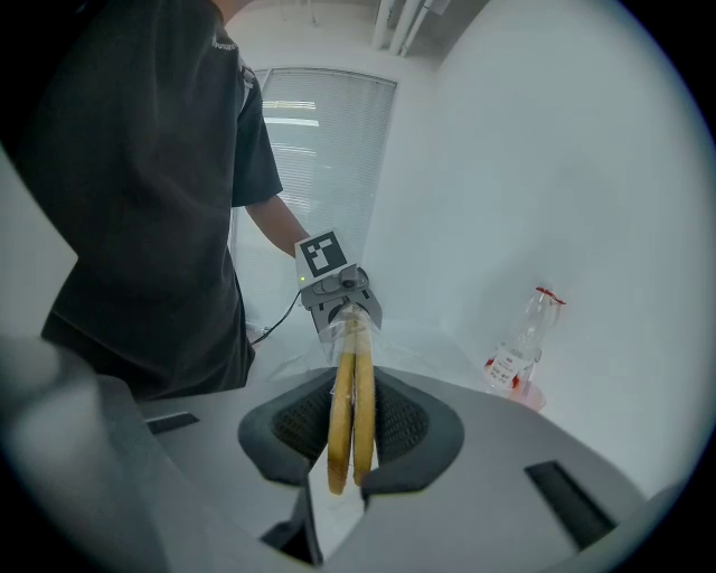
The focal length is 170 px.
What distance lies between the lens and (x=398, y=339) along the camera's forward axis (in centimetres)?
52.2

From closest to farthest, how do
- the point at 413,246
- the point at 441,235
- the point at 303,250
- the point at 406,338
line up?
the point at 303,250 → the point at 406,338 → the point at 441,235 → the point at 413,246

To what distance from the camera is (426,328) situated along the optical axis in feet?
2.02

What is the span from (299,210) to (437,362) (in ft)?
4.42

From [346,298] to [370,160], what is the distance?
130.4 centimetres

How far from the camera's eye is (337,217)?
1.27m

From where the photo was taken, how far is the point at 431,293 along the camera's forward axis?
720mm

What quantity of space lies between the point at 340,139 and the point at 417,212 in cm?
86.7

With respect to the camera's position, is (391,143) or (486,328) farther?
(391,143)

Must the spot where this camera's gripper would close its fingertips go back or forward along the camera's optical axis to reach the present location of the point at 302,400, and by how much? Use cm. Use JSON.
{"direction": "back", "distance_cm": 4.0}

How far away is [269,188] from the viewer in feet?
0.87

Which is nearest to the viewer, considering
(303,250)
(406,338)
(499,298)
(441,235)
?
(303,250)

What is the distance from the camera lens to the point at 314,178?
3.866 feet

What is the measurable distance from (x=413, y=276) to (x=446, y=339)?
41.2cm

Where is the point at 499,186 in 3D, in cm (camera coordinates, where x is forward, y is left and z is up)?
(38.6, -44.8, 30.0)

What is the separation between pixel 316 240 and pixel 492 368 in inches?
17.01

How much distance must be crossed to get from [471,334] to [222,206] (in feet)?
2.14

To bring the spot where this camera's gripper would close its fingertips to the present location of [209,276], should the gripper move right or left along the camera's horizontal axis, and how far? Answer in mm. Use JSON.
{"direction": "left", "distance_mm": 141}

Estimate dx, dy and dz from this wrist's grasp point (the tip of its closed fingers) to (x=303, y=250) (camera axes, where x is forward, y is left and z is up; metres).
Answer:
(0.114, 0.062, 0.097)

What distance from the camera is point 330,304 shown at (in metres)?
0.24

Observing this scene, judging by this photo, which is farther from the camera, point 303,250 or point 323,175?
point 323,175

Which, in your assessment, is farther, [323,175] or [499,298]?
[323,175]

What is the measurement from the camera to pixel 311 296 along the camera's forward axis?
0.789ft

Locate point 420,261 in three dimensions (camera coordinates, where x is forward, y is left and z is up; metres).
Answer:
(0.836, -0.335, 0.111)

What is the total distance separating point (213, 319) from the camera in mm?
146

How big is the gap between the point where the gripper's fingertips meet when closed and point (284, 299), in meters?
1.54

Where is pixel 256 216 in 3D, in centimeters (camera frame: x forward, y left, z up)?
(28.5, 18.9, 12.7)
